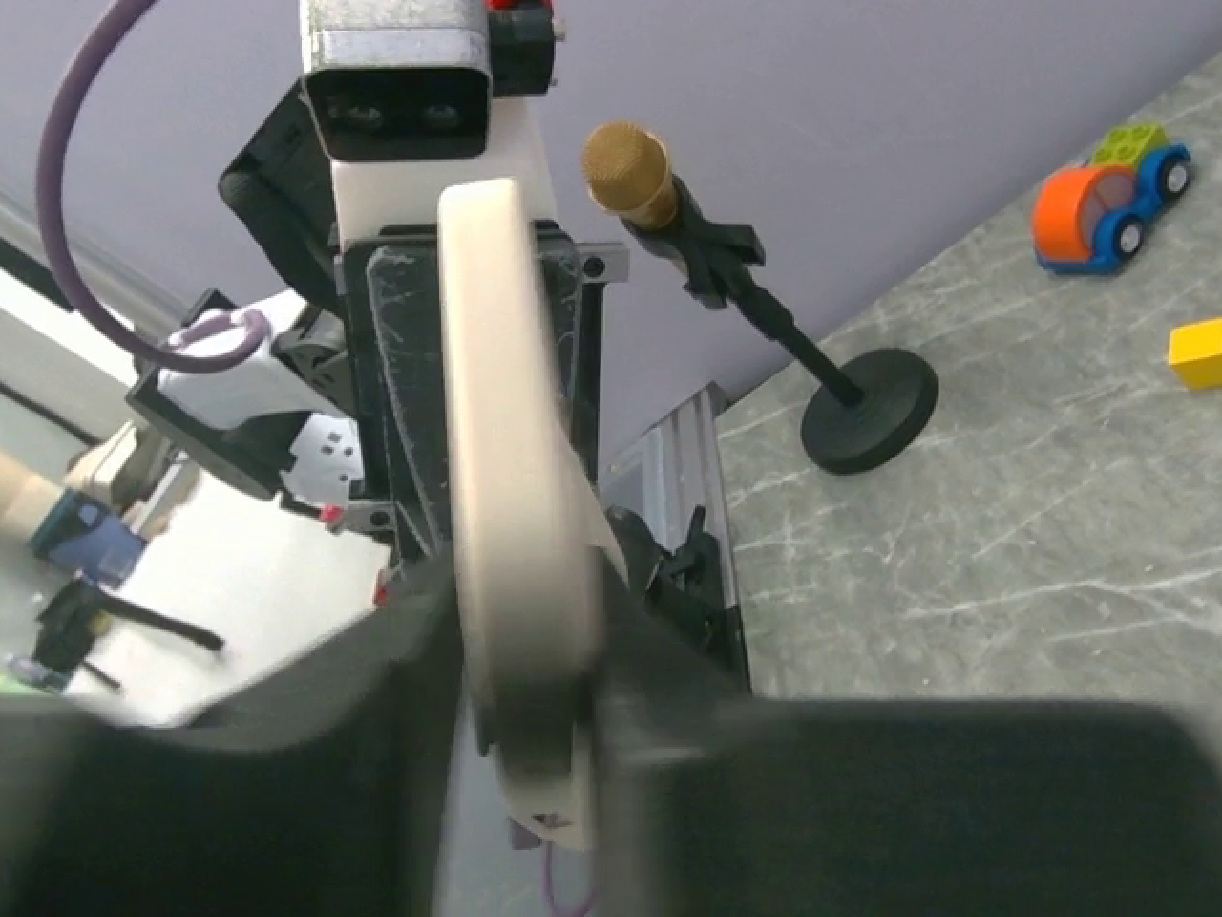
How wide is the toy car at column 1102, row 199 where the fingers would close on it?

Around 65mm.

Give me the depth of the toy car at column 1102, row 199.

Around 520mm.

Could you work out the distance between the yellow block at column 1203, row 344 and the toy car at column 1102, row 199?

Around 139mm.

